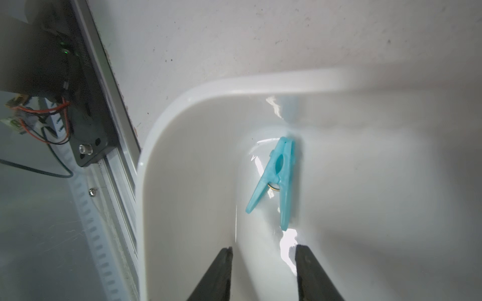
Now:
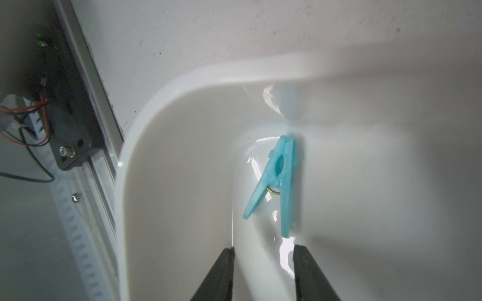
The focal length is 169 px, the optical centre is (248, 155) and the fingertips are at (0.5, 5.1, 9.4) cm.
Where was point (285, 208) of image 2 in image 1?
[284, 204]
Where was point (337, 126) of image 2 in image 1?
[335, 128]
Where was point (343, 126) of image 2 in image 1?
[340, 128]
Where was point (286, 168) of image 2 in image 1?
[285, 167]
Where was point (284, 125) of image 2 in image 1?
[284, 127]
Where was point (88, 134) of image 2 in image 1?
[105, 134]
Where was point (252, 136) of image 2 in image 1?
[254, 137]
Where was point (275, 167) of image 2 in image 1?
[275, 165]
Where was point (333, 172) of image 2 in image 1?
[329, 171]
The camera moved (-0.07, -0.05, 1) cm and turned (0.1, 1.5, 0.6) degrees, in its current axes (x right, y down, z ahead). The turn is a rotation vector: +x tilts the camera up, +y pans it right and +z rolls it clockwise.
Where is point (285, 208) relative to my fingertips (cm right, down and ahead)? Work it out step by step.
Match in image 1: (284, 204)
Lens distortion: small
Corrected for the turn = (284, 204) rotated by (-0.1, -1.5, -0.6) degrees = (280, 204)
Parallax in x = 280 - 285 = -5 px, too small to triangulate
Depth: about 10.2 cm
Right of the camera: about 2.3 cm
Down from the camera: about 3.0 cm
Offset = (right, down, depth) - fingertips = (2.3, 3.0, 10.2) - (0.5, 5.1, 9.4) = (1.8, -2.1, 0.8) cm
Between the fingers? no
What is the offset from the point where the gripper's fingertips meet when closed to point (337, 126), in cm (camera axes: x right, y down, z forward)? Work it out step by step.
Match in image 1: (335, 128)
Lens distortion: small
Corrected for the turn = (335, 128) rotated by (-0.1, -1.5, -0.6) degrees = (329, 128)
Parallax in x = 329 - 337 = -8 px, too small to triangulate
Depth: about 9.3 cm
Right of the camera = (x - centre x) * depth / focal length = (337 - 248) * 9.3 / 169 = 4.9 cm
Down from the camera = (y - centre y) * depth / focal length = (126 - 155) * 9.3 / 169 = -1.6 cm
Offset = (right, down, depth) - fingertips = (4.9, -1.6, 9.3) - (0.5, 5.1, 9.4) = (4.4, -6.7, -0.1) cm
Between the fingers? no
